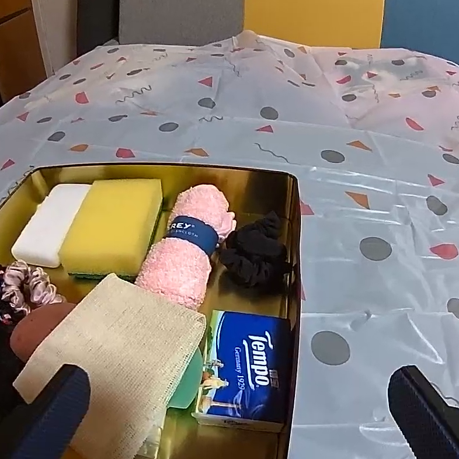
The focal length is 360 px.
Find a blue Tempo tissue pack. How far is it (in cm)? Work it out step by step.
Position in the image: (250, 368)
Edges: (205, 365), (291, 376)
Size in pixels = √((291 − 205)² + (376 − 365)²) = 87 px
Real size ≈ 5.2 cm
Depth = focal length × real size / size in pixels = 360 × 5.2 / 87 = 21.5 cm
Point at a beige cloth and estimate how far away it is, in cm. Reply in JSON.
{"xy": [119, 368], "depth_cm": 18.0}
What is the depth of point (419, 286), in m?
0.291
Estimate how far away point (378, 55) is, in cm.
72.6
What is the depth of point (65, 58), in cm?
119.3
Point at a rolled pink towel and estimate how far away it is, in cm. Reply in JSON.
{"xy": [186, 245], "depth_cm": 25.9}
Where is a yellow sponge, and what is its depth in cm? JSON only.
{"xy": [113, 219], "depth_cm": 28.8}
